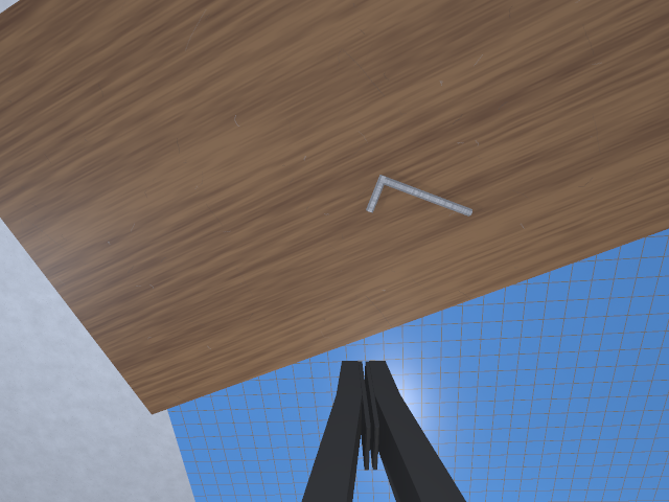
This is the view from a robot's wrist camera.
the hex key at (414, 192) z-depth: 20 cm
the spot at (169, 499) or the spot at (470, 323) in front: the spot at (470, 323)
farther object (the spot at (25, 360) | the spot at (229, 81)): the spot at (25, 360)
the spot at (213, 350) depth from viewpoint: 25 cm
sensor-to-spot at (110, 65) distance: 19 cm
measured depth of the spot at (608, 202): 21 cm
